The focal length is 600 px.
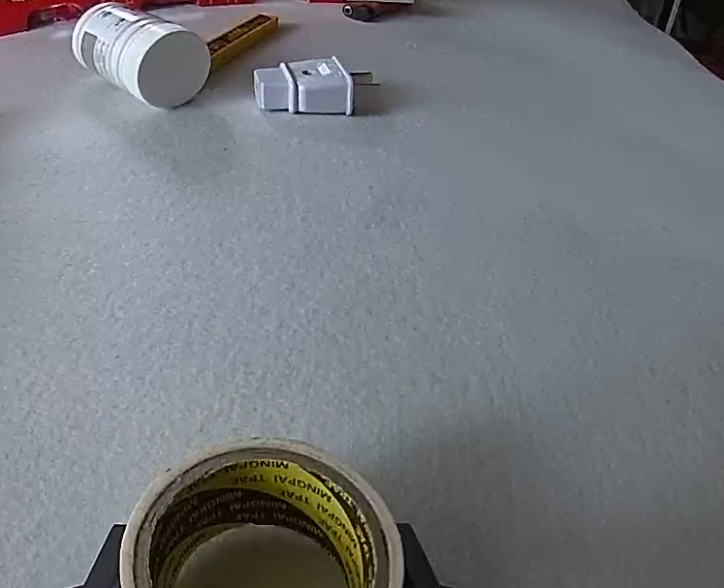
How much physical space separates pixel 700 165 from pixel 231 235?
28.5 centimetres

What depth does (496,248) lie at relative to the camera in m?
0.212

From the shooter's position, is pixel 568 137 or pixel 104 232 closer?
pixel 104 232

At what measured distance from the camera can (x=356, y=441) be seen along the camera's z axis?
0.146 m

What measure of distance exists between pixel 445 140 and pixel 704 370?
0.146 m

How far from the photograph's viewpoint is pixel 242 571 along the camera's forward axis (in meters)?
0.116

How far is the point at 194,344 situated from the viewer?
0.160 metres

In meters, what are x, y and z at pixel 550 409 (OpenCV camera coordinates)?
(0.055, 0.031, 0.164)

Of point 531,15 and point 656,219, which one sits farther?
point 531,15

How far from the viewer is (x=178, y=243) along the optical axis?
188 mm

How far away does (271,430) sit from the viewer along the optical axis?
0.473ft

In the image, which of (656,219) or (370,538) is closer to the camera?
(370,538)

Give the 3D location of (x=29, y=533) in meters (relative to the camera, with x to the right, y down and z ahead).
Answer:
(-0.075, 0.053, 0.112)

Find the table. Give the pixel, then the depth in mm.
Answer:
(468,310), 187 mm

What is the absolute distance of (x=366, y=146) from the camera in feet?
0.813

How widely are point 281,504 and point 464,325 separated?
0.090 meters

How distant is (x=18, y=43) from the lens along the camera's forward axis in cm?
31.0

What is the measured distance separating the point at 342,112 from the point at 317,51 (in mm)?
80
